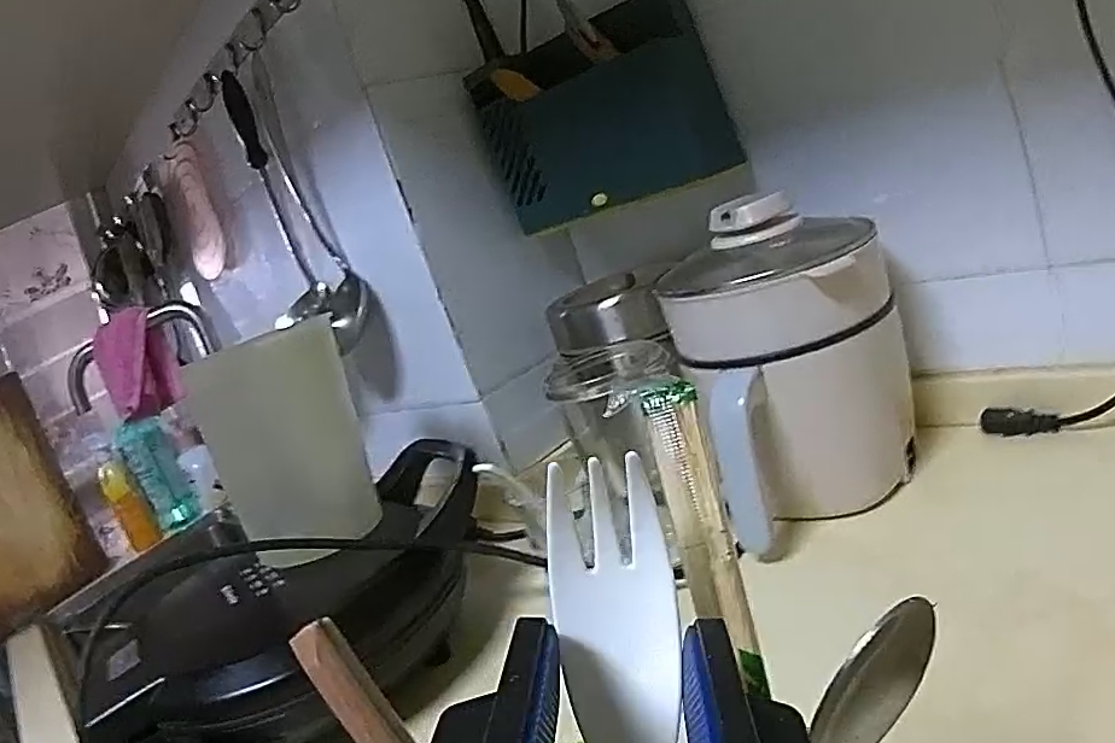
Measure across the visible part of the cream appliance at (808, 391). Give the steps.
Actual size ≈ 23.0 cm
Edges: (745, 198), (849, 512)
Size in pixels = √((849 - 745)² + (512 - 198)²) = 331 px
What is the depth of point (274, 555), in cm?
50.0
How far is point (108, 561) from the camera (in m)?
1.139
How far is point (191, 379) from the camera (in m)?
0.452
